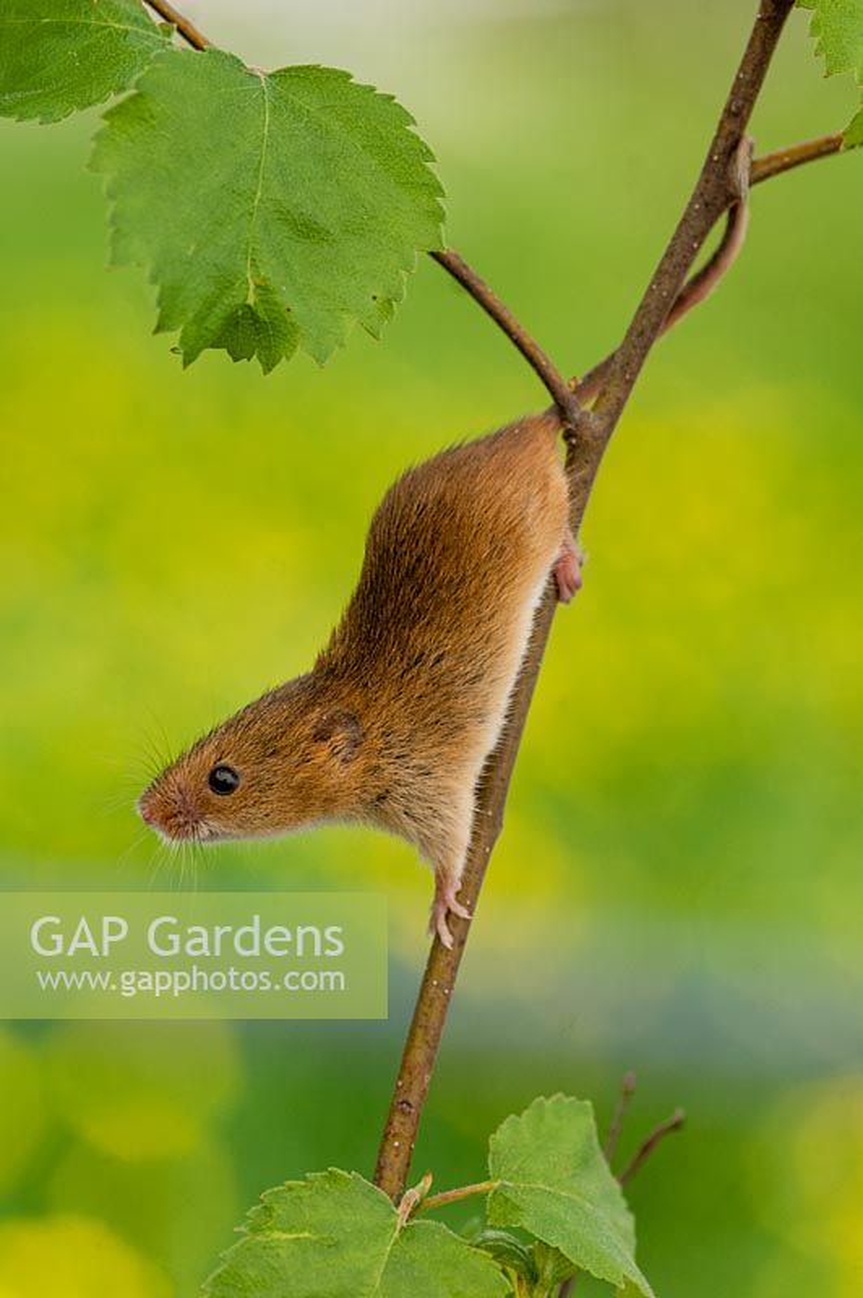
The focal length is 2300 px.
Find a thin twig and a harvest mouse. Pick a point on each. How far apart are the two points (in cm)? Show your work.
Thin twig: pixel (620, 1115), depth ≈ 23.0 cm
Harvest mouse: pixel (401, 666), depth ≈ 22.9 cm
Gap in the image plane ≈ 5.0 cm
Depth gap = 23.0 - 22.9 = 0.1 cm
Total distance = sqrt(gap in the image plane^2 + depth gap^2) = sqrt(5.0^2 + 0.1^2) = 5.0 cm
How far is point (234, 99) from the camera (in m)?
0.17
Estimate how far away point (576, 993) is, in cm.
30.0
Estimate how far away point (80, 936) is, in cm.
26.4
